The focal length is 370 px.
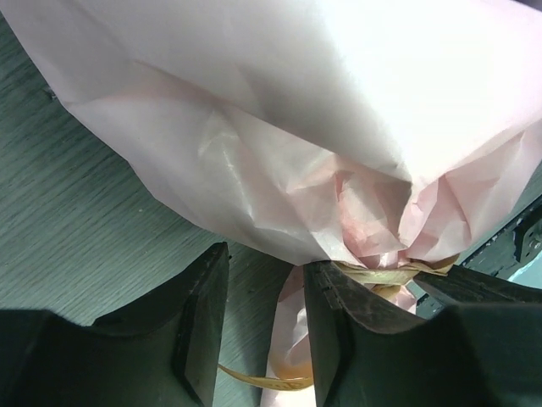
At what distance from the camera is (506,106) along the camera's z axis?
0.323 ft

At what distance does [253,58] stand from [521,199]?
34.1cm

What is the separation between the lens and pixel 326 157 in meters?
0.11

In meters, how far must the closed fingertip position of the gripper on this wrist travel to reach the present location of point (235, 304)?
0.07

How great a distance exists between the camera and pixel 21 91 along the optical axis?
10.4cm

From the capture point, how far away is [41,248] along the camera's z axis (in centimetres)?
13.2

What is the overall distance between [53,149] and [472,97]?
0.12 meters

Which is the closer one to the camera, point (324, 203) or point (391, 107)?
point (391, 107)

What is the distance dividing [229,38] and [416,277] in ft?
0.46

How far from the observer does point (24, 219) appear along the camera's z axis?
0.405 ft

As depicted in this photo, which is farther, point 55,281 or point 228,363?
point 228,363

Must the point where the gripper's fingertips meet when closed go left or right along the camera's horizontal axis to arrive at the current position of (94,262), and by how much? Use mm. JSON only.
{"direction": "left", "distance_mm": 67}

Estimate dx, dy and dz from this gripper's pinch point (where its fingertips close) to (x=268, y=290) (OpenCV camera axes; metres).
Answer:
(0.002, 0.032, 0.063)

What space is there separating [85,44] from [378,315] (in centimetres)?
8.9

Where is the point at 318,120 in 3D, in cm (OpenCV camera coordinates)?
(1.1, -1.9, 8.3)

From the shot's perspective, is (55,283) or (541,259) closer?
(55,283)

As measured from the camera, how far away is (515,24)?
0.09 meters

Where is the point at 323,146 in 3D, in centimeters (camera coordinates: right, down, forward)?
(1.3, -1.4, 9.0)

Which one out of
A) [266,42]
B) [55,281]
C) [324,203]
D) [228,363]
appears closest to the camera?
[266,42]

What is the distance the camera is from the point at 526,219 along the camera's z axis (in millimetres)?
351

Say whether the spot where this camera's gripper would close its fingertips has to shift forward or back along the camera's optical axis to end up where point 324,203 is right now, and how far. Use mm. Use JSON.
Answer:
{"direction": "back", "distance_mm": 34}

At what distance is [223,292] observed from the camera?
132 mm

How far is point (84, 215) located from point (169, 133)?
0.06 m

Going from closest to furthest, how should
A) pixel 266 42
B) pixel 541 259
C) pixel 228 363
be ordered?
1. pixel 266 42
2. pixel 228 363
3. pixel 541 259

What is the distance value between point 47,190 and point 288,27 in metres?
0.10

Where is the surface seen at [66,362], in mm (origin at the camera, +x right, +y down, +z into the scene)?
(-21, 16, 37)

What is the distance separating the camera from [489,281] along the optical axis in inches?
6.27
